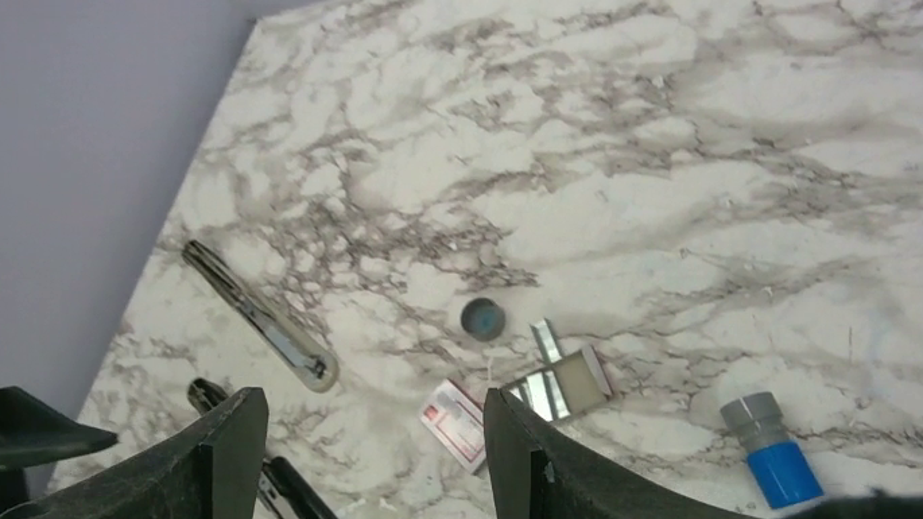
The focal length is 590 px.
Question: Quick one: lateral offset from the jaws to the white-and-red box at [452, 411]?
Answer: right 1.8 in

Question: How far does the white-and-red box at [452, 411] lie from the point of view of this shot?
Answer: around 17.6 in

